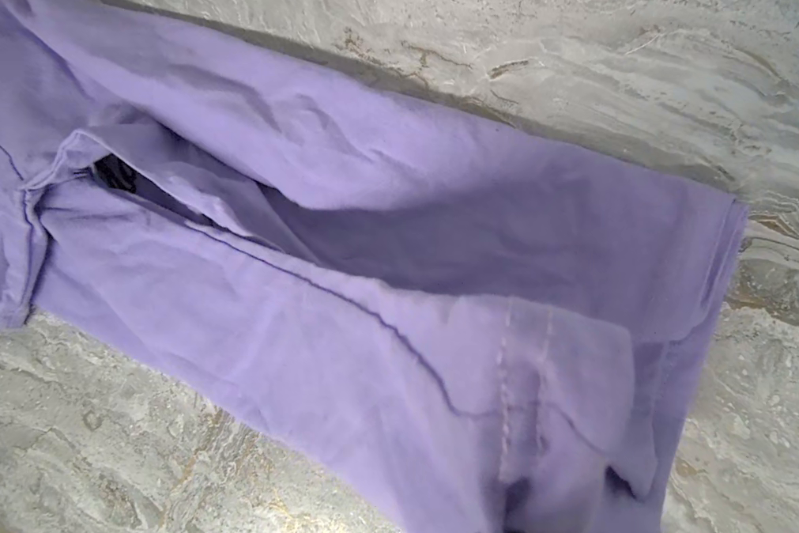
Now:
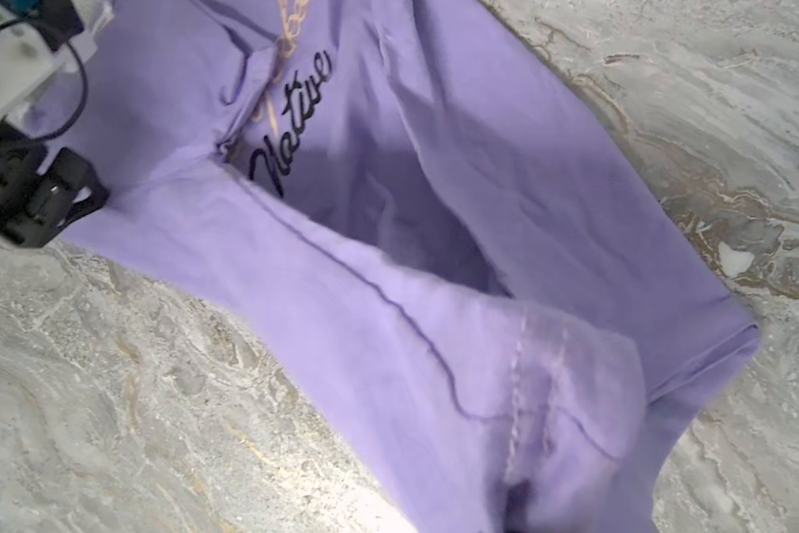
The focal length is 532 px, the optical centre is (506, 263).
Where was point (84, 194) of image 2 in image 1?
moved
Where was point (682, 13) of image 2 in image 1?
[566, 0]
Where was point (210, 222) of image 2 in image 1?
moved
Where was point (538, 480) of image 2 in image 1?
moved
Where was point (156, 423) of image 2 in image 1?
out of view
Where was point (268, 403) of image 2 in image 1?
out of view
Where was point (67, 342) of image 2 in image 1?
out of view
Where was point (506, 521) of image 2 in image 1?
on the gripper
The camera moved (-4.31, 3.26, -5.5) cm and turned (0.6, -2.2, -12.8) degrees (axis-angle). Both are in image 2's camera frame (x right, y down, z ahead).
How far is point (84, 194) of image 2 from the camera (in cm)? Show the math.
In image 1: it moved, so can't triangulate
Depth by eye ~ 36.9 cm
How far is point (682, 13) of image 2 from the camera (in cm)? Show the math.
In image 1: (566, 0)
Lens distortion: small, but non-square pixels can throw off triangulation
Depth by eye ~ 35.6 cm
